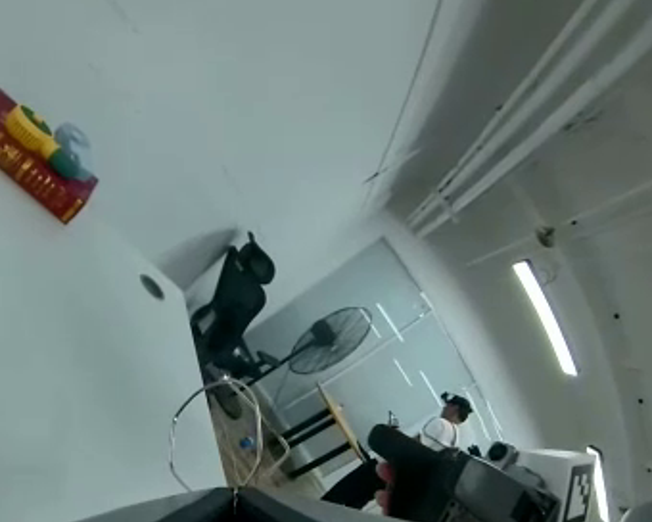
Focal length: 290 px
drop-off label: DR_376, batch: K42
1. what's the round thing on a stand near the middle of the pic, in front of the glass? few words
a black pedestal fan
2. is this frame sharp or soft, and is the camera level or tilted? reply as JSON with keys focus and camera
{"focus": "soft", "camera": "tilted"}
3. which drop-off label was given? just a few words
label DR_376
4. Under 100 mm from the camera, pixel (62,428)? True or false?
False
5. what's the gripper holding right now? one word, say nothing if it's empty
nothing
